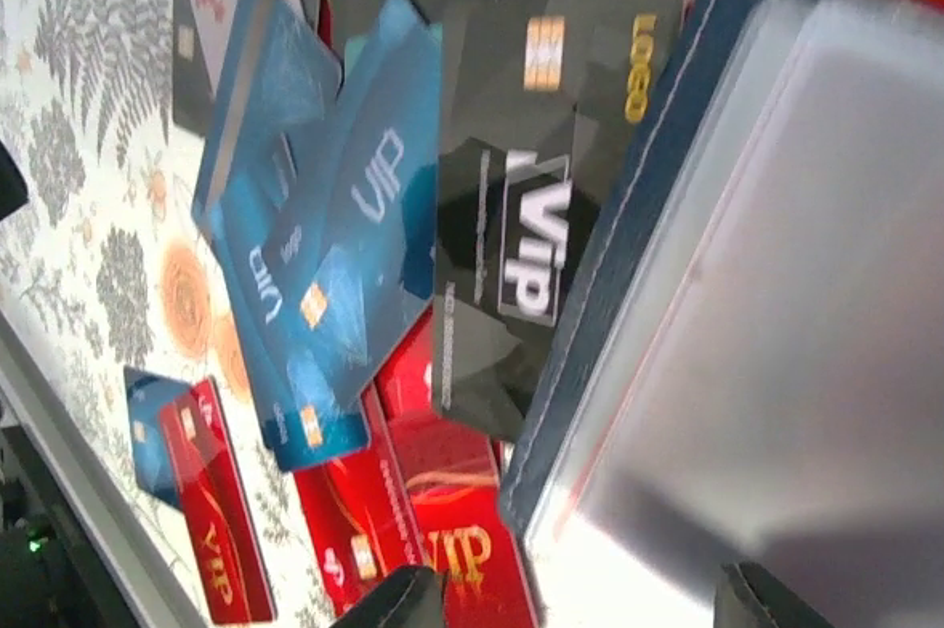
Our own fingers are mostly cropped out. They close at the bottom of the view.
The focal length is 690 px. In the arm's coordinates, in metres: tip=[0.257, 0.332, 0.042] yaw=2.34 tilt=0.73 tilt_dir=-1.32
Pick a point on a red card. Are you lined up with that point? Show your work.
Red card: pixel (209, 487)
Going straight down, the gripper lands at: (642, 569)
Offset right in the image ~ -0.198 m
Offset up in the image ~ -0.027 m, after correcting for the viewing angle (in raw pixels, the point is above the landing spot)
Image right, in the arm's axes = (cos(yaw), sin(yaw)) = (cos(2.34), sin(2.34)) = (-0.696, 0.718)
Image up, in the arm's axes = (-sin(yaw), cos(yaw)) = (-0.718, -0.696)
Move = offset right * image right + offset up * image up = -0.198 * (-0.696, 0.718) + (-0.027) * (-0.718, -0.696) = (0.157, -0.123) m
Goal = tip + move = (0.257, 0.332) + (0.157, -0.123) = (0.414, 0.209) m
Length of the move = sqrt(0.157**2 + (-0.123)**2) = 0.199 m
Lined up (within 0.02 m)? 0.199 >= 0.02, so no
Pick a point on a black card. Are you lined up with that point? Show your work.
Black card: pixel (553, 53)
Going straight down, the gripper lands at: (642, 569)
Offset right in the image ~ -0.025 m
Offset up in the image ~ 0.084 m
Image right, in the arm's axes = (cos(yaw), sin(yaw)) = (cos(2.34), sin(2.34)) = (-0.696, 0.718)
Image up, in the arm's axes = (-sin(yaw), cos(yaw)) = (-0.718, -0.696)
Move = offset right * image right + offset up * image up = -0.025 * (-0.696, 0.718) + 0.084 * (-0.718, -0.696) = (-0.043, -0.076) m
Goal = tip + move = (0.257, 0.332) + (-0.043, -0.076) = (0.214, 0.256) m
Length of the move = sqrt((-0.043)**2 + (-0.076)**2) = 0.087 m
Lined up (within 0.02 m)? 0.087 >= 0.02, so no
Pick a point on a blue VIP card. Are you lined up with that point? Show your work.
Blue VIP card: pixel (153, 390)
Going straight down, the gripper lands at: (642, 569)
Offset right in the image ~ -0.240 m
Offset up in the image ~ 0.005 m
Image right, in the arm's axes = (cos(yaw), sin(yaw)) = (cos(2.34), sin(2.34)) = (-0.696, 0.718)
Image up, in the arm's axes = (-sin(yaw), cos(yaw)) = (-0.718, -0.696)
Move = offset right * image right + offset up * image up = -0.240 * (-0.696, 0.718) + 0.005 * (-0.718, -0.696) = (0.163, -0.176) m
Goal = tip + move = (0.257, 0.332) + (0.163, -0.176) = (0.420, 0.156) m
Length of the move = sqrt(0.163**2 + (-0.176)**2) = 0.240 m
Lined up (within 0.02 m)? 0.240 >= 0.02, so no
